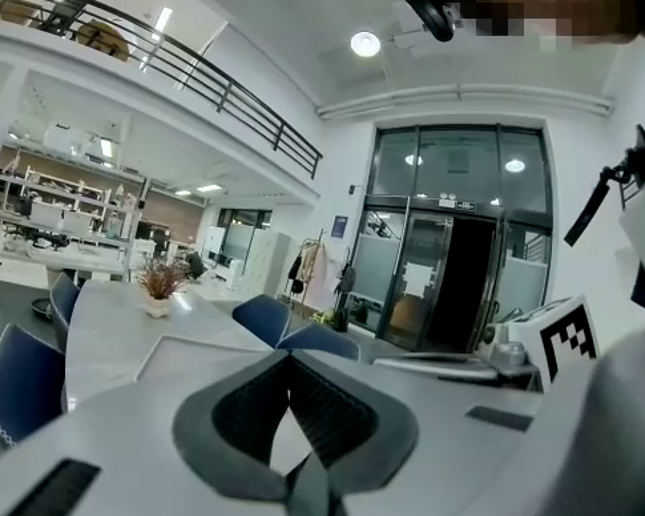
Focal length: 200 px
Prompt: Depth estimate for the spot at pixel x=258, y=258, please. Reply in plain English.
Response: The camera is 4.56 m from the spot at pixel x=258, y=258.

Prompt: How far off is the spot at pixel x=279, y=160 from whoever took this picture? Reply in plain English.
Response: Depth: 3.35 m.

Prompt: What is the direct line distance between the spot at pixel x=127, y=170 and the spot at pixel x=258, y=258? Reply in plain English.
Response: Just about 3.24 m.

